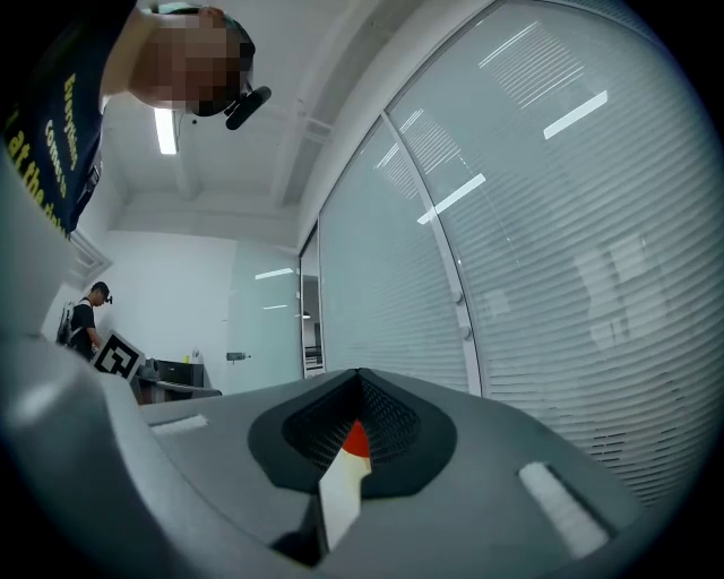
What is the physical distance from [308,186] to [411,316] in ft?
8.02

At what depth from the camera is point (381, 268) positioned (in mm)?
760

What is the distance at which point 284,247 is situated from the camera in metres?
2.20

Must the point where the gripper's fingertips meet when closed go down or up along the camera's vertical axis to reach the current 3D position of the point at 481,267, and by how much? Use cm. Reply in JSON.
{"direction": "up", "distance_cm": 10.2}

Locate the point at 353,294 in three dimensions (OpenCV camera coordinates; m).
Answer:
(-0.059, 0.047, 0.948)

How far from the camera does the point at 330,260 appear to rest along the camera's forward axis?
1256mm

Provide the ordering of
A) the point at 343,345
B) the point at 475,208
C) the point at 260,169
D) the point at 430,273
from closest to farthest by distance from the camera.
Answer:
the point at 475,208
the point at 430,273
the point at 343,345
the point at 260,169

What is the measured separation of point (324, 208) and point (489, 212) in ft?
4.76

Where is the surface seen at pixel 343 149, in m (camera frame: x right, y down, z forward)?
(-0.179, -1.177, 1.235)

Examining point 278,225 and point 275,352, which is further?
point 278,225

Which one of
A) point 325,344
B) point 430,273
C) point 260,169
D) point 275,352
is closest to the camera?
point 430,273

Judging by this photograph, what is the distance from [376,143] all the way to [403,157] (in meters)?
0.37

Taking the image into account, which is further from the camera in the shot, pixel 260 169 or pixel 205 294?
pixel 260 169

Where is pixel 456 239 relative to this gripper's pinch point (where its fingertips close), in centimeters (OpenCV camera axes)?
(27.9, -19.2, 35.1)

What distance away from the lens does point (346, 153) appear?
115.8 cm

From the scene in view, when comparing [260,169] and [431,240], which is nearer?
[431,240]

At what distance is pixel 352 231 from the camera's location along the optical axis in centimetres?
101.4

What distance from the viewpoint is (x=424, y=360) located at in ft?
1.74

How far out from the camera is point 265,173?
79.04 inches

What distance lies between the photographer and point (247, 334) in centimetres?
157.2

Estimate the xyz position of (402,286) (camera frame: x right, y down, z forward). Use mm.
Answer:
(147, 2, 648)

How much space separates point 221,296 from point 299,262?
1088mm

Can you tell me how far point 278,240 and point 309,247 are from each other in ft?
2.22

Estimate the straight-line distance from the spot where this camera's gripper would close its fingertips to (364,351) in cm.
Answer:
76.6

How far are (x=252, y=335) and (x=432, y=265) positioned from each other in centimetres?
188.0

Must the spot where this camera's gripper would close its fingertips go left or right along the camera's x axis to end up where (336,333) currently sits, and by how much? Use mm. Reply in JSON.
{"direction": "left", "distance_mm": 176}

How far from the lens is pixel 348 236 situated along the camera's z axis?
3.433 feet
